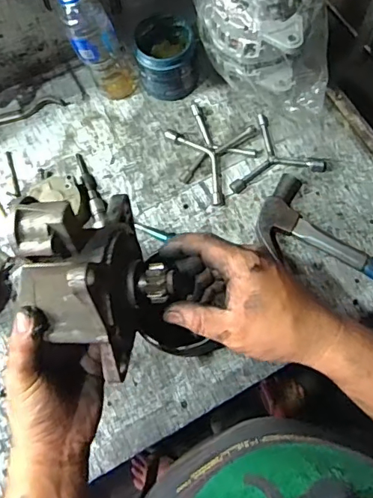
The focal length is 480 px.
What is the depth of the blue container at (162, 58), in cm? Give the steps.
Edge pixels: (166, 15), (166, 101)
Physical span across the view ≈ 13.2 cm
Span in pixels = 101 − 15 = 86 px
Distance from the camera = focal length × physical span ÷ span in pixels = 480 × 13.2 ÷ 86 = 73.7 cm
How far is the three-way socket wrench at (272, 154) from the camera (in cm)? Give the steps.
Edge pixels: (229, 188), (328, 163)
Physical span across the view ≈ 15.2 cm
Span in pixels = √((328 − 229)² + (188 − 163)²) = 102 px
Distance from the camera = focal length × physical span ÷ span in pixels = 480 × 15.2 ÷ 102 = 71.5 cm
